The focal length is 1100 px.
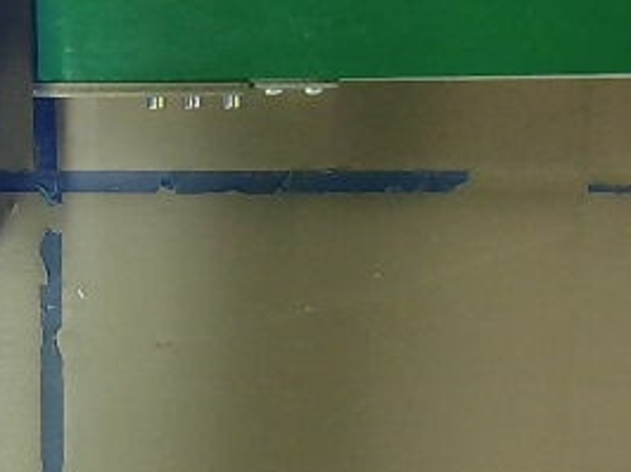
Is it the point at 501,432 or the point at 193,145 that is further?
the point at 501,432

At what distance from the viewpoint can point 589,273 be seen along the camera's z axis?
0.511 meters

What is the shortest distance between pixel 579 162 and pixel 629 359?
93mm

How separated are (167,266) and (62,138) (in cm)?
7.3

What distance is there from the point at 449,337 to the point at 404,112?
0.103 m

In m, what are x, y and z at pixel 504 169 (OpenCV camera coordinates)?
(0.082, -0.029, 0.500)

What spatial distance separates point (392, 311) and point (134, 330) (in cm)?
11.6

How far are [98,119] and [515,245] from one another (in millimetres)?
193

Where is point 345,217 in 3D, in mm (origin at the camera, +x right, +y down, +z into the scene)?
(13, -8, 493)

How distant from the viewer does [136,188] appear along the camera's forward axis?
18.84 inches

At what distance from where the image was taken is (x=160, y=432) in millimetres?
495

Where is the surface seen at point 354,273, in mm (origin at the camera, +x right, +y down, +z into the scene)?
(17, 17, 497)

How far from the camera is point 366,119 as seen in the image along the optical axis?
0.488m

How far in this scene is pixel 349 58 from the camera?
1.348ft

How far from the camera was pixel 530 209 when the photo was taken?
1.652 ft

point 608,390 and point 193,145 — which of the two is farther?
point 608,390

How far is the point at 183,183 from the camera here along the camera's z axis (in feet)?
1.579

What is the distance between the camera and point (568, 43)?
0.421 metres

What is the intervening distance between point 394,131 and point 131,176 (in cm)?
11.7

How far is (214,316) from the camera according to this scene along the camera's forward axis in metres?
0.491
